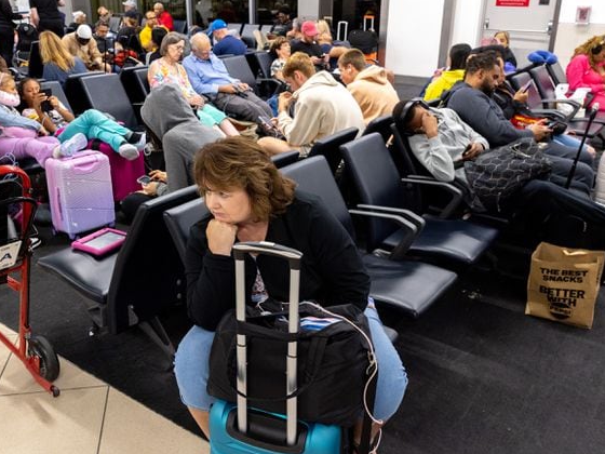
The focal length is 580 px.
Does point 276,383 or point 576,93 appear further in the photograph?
point 576,93

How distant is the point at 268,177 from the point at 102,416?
4.04 feet

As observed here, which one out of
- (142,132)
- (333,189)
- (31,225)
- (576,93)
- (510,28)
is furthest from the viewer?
(510,28)

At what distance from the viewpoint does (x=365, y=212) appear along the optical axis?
2.67 m

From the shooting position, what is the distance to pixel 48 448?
2.03 metres

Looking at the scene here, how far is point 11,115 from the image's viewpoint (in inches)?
151

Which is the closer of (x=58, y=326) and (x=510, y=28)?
(x=58, y=326)

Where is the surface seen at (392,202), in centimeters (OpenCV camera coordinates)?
(45, -12, 294)

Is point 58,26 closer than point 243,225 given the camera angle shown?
No

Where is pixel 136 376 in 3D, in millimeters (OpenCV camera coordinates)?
(-700, 631, 2419)

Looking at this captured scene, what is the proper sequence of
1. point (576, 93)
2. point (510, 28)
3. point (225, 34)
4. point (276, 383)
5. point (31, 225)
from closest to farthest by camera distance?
point (276, 383) < point (31, 225) < point (576, 93) < point (225, 34) < point (510, 28)

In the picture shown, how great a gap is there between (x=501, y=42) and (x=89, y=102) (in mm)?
4439

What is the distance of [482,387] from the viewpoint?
8.00ft

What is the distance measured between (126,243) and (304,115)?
5.43ft

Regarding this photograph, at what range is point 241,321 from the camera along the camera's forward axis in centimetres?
138

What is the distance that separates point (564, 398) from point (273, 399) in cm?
151

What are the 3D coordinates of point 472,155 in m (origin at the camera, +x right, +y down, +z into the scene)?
(0.92, -0.39, 3.22)

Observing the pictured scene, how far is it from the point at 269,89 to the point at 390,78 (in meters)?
1.94

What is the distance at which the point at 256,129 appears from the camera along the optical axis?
16.2 feet

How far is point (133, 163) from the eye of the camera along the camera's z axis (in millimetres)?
4193

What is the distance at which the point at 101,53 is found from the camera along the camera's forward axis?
24.4 ft

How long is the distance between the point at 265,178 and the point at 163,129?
1.66 meters

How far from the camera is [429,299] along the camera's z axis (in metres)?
2.25
